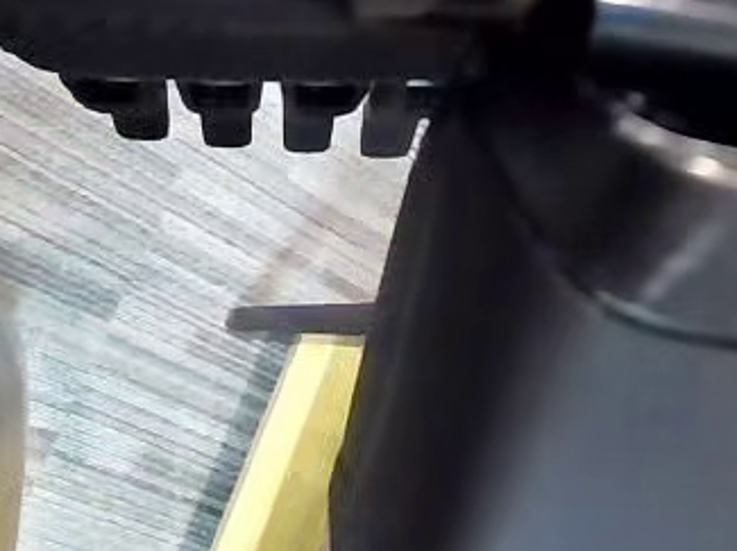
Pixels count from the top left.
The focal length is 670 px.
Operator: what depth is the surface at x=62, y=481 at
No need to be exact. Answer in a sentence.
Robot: The z-distance from the camera to the surface at x=62, y=481 is 53 centimeters.
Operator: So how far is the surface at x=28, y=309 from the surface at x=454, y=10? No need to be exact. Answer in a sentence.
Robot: The vector from the surface at x=28, y=309 to the surface at x=454, y=10 has a length of 54 centimeters.
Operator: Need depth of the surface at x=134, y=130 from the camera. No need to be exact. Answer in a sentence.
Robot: From where the picture was taken, the surface at x=134, y=130 is about 12 centimeters away.
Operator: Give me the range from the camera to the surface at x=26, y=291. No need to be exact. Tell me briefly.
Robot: The depth of the surface at x=26, y=291 is 51 centimeters.
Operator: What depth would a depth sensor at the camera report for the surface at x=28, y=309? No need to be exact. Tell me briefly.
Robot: The surface at x=28, y=309 is at a depth of 51 centimeters.
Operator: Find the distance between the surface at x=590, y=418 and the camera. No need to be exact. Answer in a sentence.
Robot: The range from the camera to the surface at x=590, y=418 is 4 centimeters.
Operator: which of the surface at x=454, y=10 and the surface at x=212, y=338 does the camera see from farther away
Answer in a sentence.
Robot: Between the surface at x=212, y=338 and the surface at x=454, y=10, the one that lies farther from the camera is the surface at x=212, y=338.
